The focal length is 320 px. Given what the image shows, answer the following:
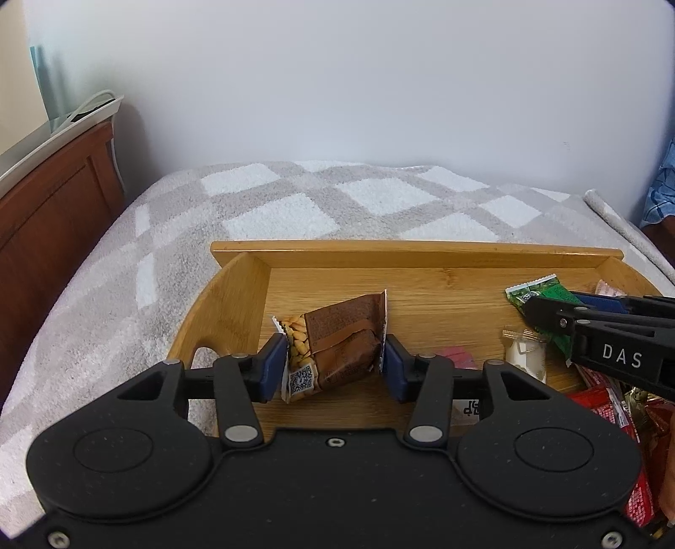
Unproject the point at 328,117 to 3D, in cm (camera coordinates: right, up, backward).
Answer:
(-1.0, 20.3, -39.9)

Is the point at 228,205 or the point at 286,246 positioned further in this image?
the point at 228,205

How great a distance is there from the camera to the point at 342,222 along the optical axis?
0.932 feet

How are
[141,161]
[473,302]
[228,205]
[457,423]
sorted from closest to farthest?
[457,423] < [473,302] < [228,205] < [141,161]

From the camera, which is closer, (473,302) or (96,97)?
(473,302)

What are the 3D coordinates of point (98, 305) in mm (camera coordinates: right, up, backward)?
(-204, -34, -214)

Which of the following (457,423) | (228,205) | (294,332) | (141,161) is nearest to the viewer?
(457,423)

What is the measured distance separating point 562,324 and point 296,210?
0.247 m

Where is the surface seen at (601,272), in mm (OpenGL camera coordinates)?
(253, -6, -220)

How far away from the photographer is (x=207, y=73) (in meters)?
0.351

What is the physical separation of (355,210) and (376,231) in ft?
0.130

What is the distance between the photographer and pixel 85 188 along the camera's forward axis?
0.302 meters

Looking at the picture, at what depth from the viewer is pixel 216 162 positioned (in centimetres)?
45.0

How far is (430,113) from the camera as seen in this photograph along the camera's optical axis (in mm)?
383

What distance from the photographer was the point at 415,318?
0.189 metres

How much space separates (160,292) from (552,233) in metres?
0.391

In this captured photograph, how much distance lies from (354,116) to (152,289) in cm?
33.2

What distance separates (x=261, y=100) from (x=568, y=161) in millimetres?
494

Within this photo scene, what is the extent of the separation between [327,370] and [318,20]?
0.390 meters

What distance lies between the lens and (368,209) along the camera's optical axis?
12.01 inches

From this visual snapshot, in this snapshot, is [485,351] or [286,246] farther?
[286,246]

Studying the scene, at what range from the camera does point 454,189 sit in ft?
1.188

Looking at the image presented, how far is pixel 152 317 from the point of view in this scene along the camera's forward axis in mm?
192
